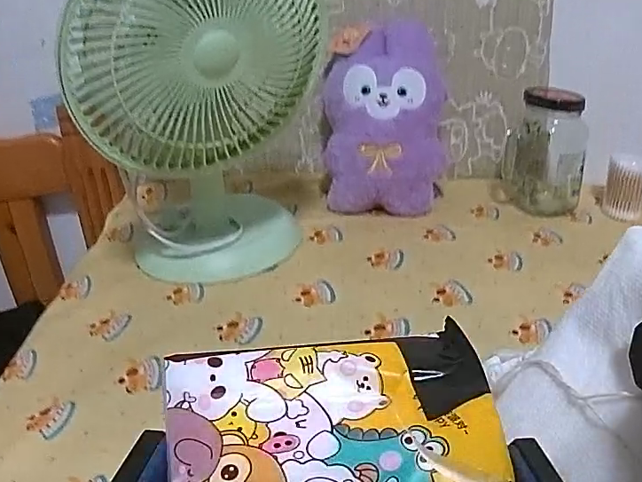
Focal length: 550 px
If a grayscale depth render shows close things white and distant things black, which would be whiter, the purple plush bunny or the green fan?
The green fan.
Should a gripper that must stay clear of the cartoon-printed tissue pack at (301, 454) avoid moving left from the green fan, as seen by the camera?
No.
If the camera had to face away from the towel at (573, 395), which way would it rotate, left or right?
Left.
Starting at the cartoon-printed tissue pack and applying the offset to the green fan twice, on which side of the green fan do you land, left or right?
Left.
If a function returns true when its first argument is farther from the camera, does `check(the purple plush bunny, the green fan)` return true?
Yes.
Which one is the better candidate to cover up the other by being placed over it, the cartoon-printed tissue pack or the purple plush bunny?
The purple plush bunny.
